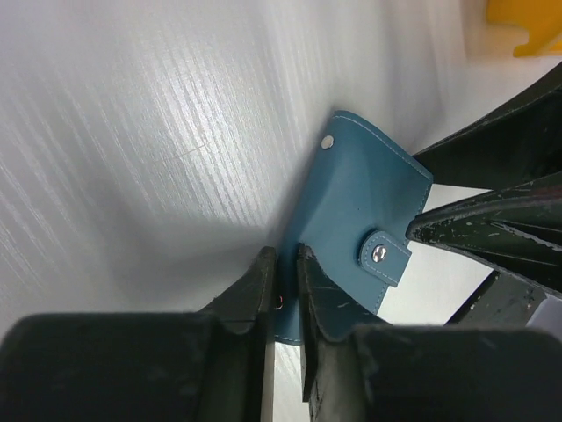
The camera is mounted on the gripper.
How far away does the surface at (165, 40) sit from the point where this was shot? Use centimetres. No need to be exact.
Depth: 11 cm.
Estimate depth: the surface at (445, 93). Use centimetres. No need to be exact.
The depth is 21 cm.
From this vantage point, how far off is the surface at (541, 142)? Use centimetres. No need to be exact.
Depth: 17 cm.
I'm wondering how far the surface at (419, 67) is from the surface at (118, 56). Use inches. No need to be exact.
About 6 in, straight-line.
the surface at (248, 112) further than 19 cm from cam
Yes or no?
no
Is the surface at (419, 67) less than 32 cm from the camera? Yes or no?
yes
